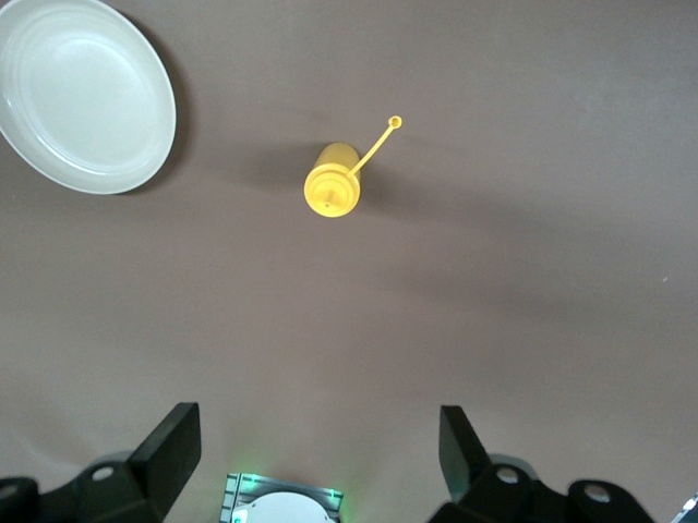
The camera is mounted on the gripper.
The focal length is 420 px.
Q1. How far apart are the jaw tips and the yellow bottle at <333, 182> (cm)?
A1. 22cm

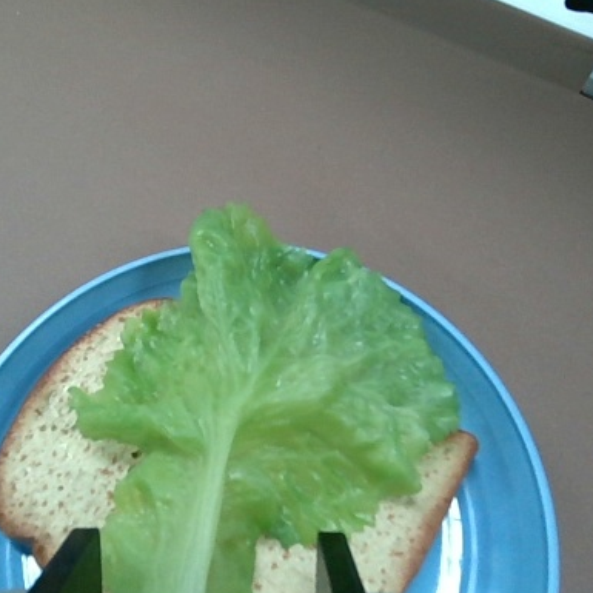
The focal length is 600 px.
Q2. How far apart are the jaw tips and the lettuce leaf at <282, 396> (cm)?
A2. 5cm

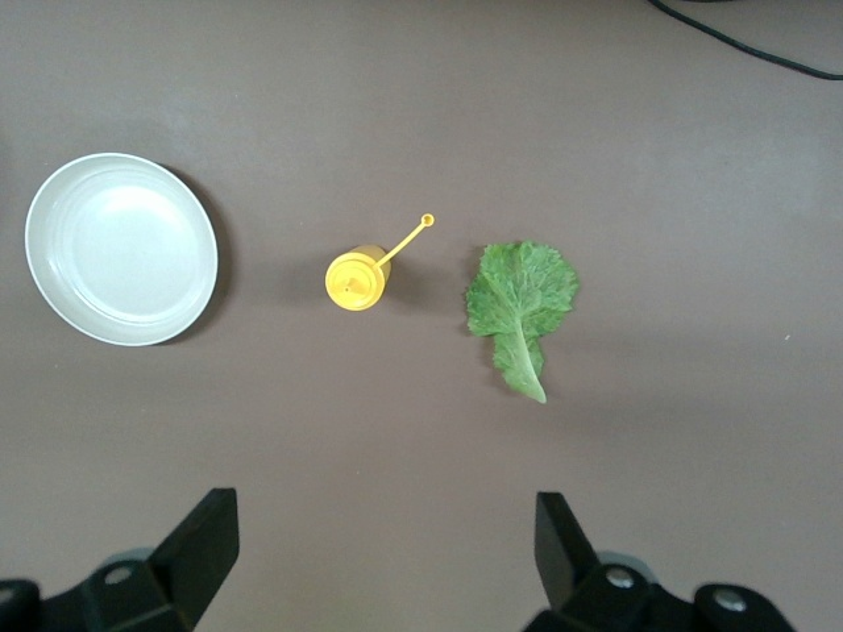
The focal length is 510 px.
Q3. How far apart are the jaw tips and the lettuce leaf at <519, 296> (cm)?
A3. 40cm

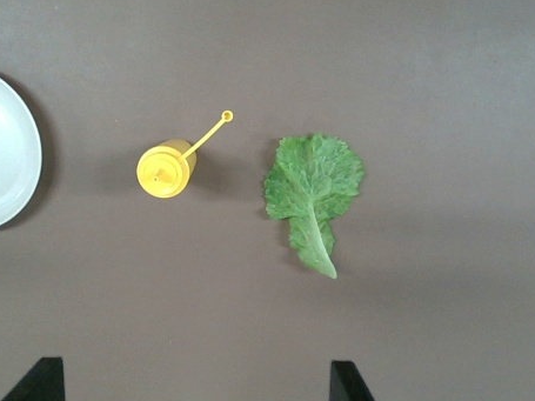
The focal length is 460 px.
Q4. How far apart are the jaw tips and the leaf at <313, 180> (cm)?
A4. 40cm

